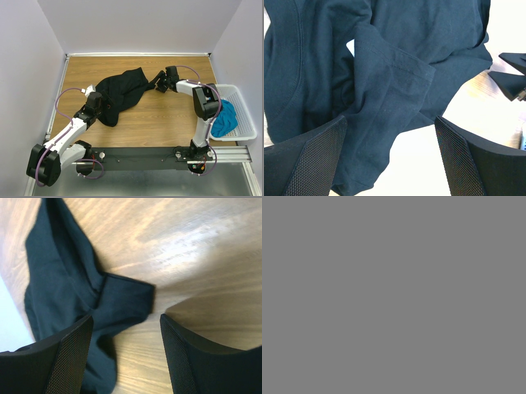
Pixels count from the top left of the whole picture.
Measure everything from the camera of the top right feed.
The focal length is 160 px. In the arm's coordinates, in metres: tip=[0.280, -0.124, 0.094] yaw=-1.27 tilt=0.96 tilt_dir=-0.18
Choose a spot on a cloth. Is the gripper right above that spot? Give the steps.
Cloth: pixel (399, 81)
Spot straight below the gripper: (374, 113)
Error right in the image ~ 0.044 m
Error up in the image ~ 0.036 m
Image right, in the arm's axes = (cos(yaw), sin(yaw)) = (cos(-1.27), sin(-1.27)) = (0.296, -0.955)
Image up, in the arm's axes = (-sin(yaw), cos(yaw)) = (0.955, 0.296)
Move = error right * image right + error up * image up = 0.044 * (0.296, -0.955) + 0.036 * (0.955, 0.296) = (0.047, -0.031) m
New position = tip + move = (0.280, -0.124) + (0.047, -0.031) = (0.327, -0.155) m
Distance to move = sqrt(0.047**2 + (-0.031)**2) = 0.056 m
Lined up (within 0.02 m)? 0.056 >= 0.02, so no
